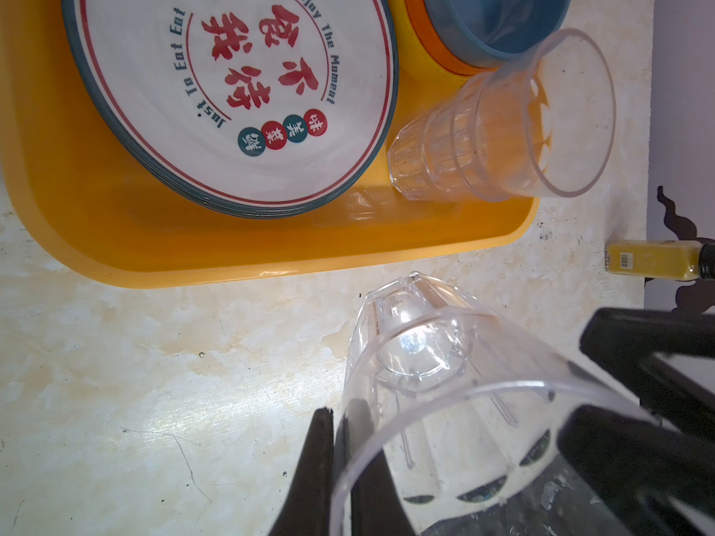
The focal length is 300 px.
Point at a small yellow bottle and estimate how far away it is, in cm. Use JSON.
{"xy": [671, 259], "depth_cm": 37.9}
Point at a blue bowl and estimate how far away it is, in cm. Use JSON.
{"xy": [486, 30], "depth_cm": 23.6}
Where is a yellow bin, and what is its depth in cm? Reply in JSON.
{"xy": [54, 172], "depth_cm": 14.6}
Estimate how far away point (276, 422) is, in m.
0.254
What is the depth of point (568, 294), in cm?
41.2
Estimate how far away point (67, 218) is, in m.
0.146
